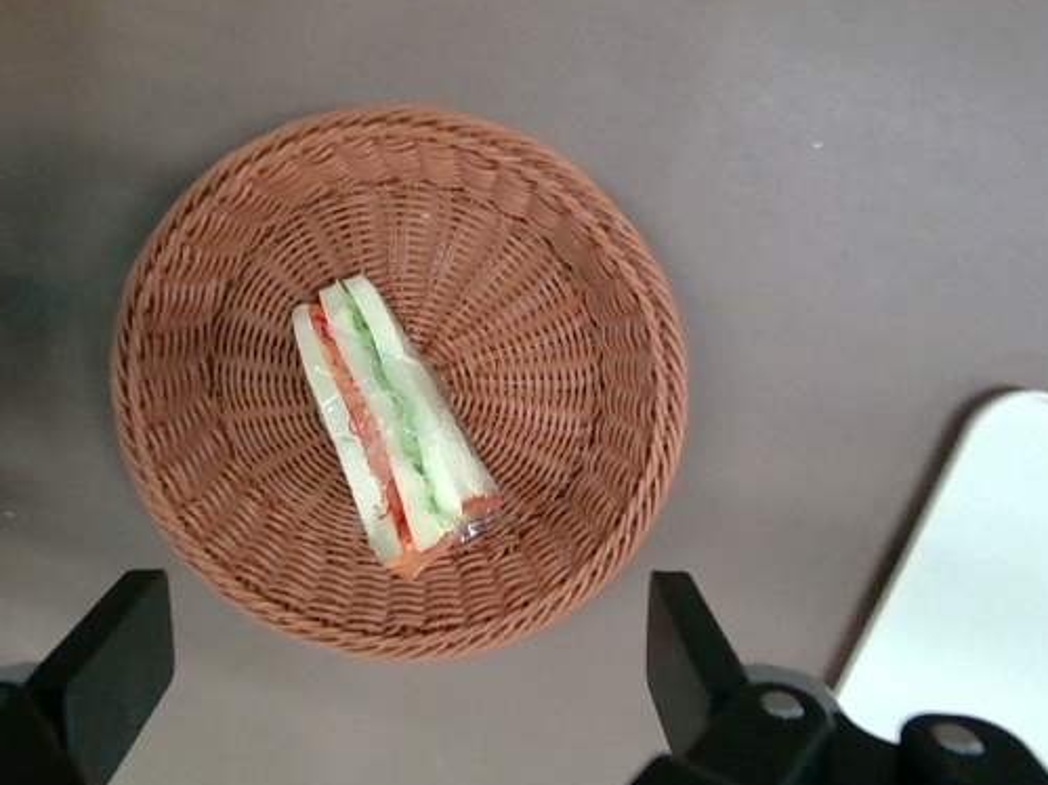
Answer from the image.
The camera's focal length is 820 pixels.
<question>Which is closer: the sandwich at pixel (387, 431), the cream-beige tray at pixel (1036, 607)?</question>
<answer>sandwich</answer>
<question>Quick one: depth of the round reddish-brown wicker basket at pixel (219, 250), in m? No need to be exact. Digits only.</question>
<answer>0.42</answer>
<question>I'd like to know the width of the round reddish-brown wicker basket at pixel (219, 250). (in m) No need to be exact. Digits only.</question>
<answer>0.29</answer>
